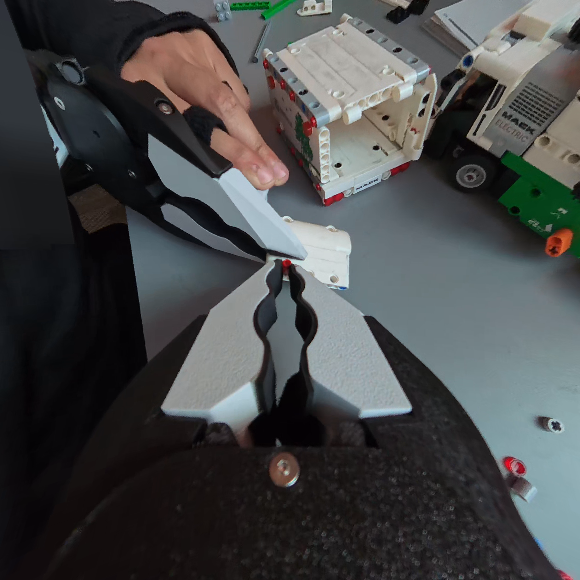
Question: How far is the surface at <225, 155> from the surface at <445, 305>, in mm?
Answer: Approximately 163 millimetres

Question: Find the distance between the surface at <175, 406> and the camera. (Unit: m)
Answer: Approximately 0.064 metres

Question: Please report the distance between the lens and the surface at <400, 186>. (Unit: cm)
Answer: Approximately 20.0 centimetres

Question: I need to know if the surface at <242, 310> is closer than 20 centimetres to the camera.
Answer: Yes

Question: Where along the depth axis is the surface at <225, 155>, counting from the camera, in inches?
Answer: Approximately 5.7 inches

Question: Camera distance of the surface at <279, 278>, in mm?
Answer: Approximately 124 millimetres

